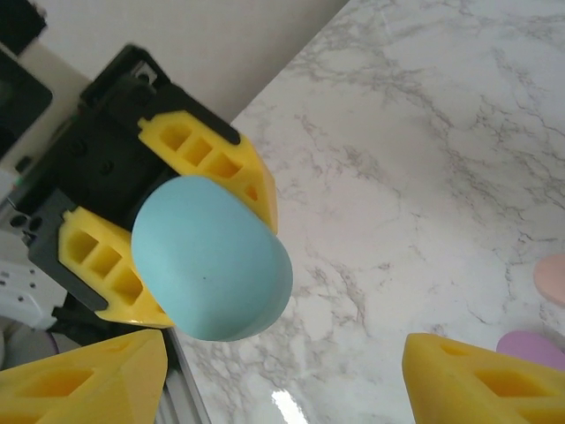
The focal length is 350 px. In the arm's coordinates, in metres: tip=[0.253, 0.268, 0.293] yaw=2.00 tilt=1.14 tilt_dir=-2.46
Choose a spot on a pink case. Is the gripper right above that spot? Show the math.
Pink case: pixel (554, 280)
Going straight down, the gripper lands: below the picture
Offset right in the picture ≈ 0.113 m
Offset up in the picture ≈ 0.097 m
Picture right, in the arm's axes = (cos(yaw), sin(yaw)) = (cos(2.00), sin(2.00)) = (-0.416, 0.909)
Picture up, in the arm's axes = (-sin(yaw), cos(yaw)) = (-0.909, -0.416)
Move = offset right * picture right + offset up * picture up = 0.113 * (-0.416, 0.909) + 0.097 * (-0.909, -0.416) = (-0.135, 0.062) m
Goal = tip + move = (0.253, 0.268) + (-0.135, 0.062) = (0.118, 0.330) m
Length of the move = sqrt((-0.135)^2 + 0.062^2) = 0.149 m
Lined up (within 0.02 m)? 0.149 >= 0.02, so no
